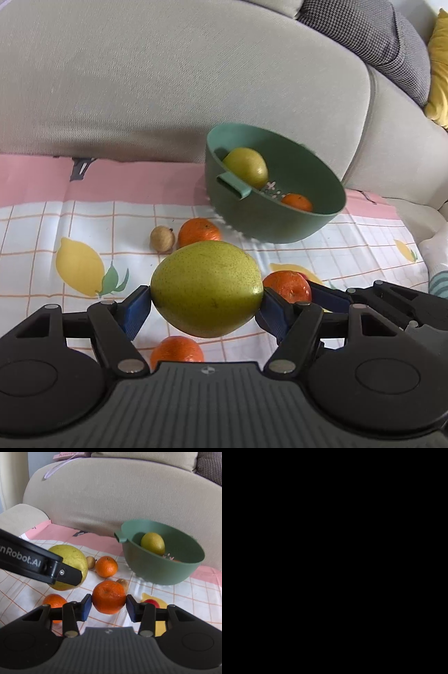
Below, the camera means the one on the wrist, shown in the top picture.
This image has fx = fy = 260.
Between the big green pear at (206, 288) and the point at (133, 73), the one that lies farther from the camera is the point at (133, 73).
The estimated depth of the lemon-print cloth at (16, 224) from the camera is 22.1cm.
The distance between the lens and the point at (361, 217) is 44.9cm.
